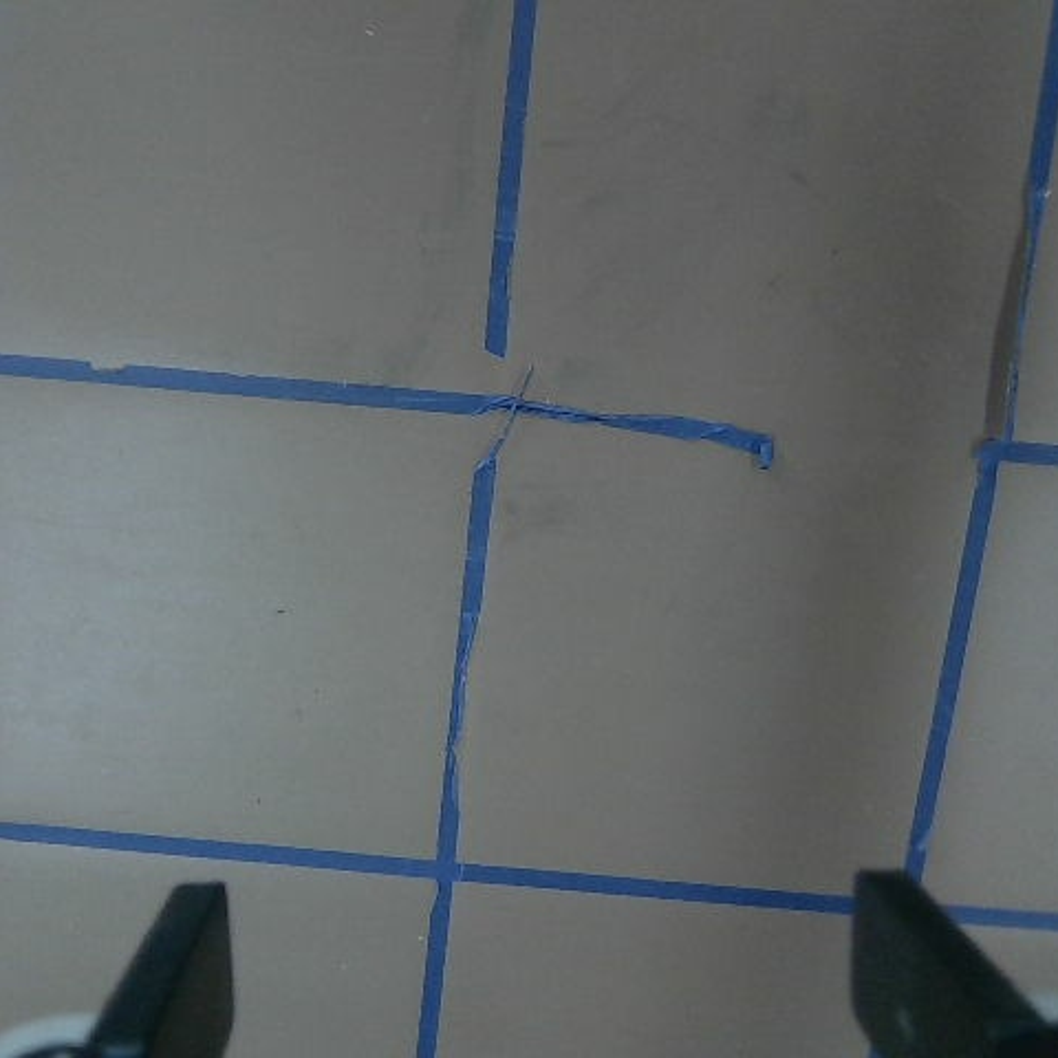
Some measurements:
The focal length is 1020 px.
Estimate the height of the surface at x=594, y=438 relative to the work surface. Its height is 0.0 centimeters.
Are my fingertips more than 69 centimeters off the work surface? No
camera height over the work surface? It's 48.7 centimeters up.
